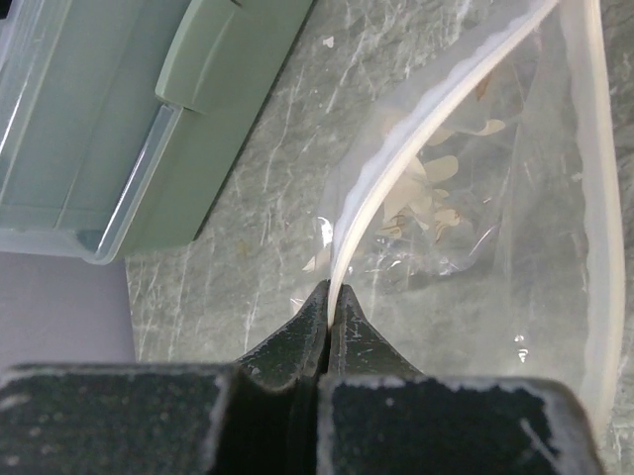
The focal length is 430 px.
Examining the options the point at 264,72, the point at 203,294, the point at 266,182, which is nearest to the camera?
the point at 264,72

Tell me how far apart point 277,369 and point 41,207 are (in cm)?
33.7

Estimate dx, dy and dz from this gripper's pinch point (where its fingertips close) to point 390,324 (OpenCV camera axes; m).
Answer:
(0.060, 0.060, 0.232)

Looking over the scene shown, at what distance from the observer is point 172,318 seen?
0.516 m

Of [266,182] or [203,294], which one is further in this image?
[203,294]

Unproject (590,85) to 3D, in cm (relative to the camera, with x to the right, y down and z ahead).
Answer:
(20.5, -11.4, 30.1)

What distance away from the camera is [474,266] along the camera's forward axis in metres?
0.345

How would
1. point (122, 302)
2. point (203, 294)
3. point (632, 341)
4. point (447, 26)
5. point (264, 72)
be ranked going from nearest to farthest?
point (632, 341)
point (447, 26)
point (264, 72)
point (203, 294)
point (122, 302)

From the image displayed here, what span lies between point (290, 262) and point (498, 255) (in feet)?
0.655

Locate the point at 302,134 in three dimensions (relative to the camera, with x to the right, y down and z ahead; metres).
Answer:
(-0.013, -0.103, 0.430)

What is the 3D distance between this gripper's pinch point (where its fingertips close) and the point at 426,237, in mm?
228

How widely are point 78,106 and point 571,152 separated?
1.198 feet

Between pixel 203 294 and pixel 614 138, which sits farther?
pixel 203 294

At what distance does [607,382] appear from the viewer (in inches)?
11.63

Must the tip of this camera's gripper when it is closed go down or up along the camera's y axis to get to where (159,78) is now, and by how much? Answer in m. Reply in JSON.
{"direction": "up", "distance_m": 0.138}

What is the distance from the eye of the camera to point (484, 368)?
34.0 centimetres

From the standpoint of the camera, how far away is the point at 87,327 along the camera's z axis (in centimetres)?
51.8

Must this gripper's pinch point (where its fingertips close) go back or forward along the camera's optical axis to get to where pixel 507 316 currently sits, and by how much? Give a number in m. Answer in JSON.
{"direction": "forward", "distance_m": 0.184}

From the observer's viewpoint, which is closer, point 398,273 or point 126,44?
point 126,44

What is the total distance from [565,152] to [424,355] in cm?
20.1

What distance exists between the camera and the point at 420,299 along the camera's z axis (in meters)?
0.367

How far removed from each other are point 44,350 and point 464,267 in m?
0.441

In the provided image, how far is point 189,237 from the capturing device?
484 mm

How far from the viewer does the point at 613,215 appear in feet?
0.970

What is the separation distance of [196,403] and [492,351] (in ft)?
1.150

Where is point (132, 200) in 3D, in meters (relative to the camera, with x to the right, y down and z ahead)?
(-0.158, -0.032, 0.383)

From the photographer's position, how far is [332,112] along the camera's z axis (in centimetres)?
41.3
